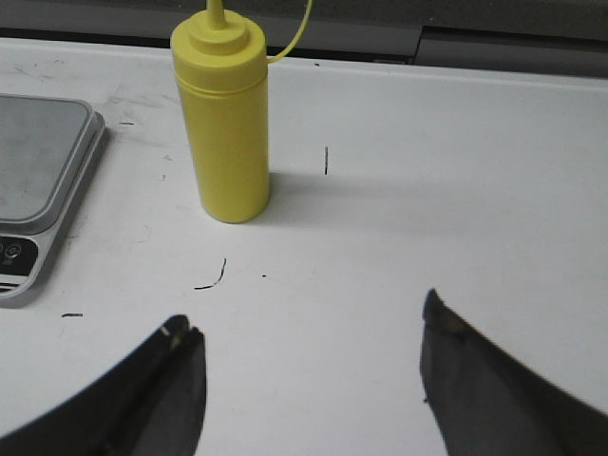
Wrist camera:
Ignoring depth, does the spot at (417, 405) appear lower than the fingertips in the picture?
Yes.
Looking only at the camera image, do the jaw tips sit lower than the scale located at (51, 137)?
Yes.
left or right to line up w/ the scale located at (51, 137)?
It's left for the scale located at (51, 137).
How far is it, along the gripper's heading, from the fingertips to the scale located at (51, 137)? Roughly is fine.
31 centimetres along the approach axis.
